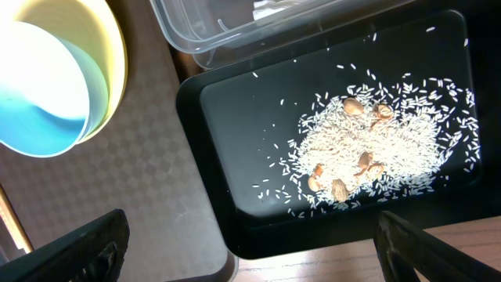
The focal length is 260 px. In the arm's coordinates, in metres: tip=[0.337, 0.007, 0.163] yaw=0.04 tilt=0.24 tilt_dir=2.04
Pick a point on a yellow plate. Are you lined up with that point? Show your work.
Yellow plate: pixel (79, 20)
Spot straight below the gripper: (266, 139)
Gap right in the image: about -0.186 m
Gap up in the image: about 0.119 m
Image right, in the arm's axes = (cos(yaw), sin(yaw)) = (cos(0.04), sin(0.04)) = (0.999, 0.040)
Image up, in the arm's axes = (-sin(yaw), cos(yaw)) = (-0.040, 0.999)
Move = gap right * image right + gap up * image up = -0.186 * (0.999, 0.040) + 0.119 * (-0.040, 0.999) = (-0.191, 0.111) m
Goal = tip + move = (0.337, 0.007) + (-0.191, 0.111) = (0.146, 0.118) m
Distance to move = sqrt((-0.191)^2 + 0.111^2) = 0.221 m
Lined up (within 0.02 m)? 0.221 >= 0.02, so no
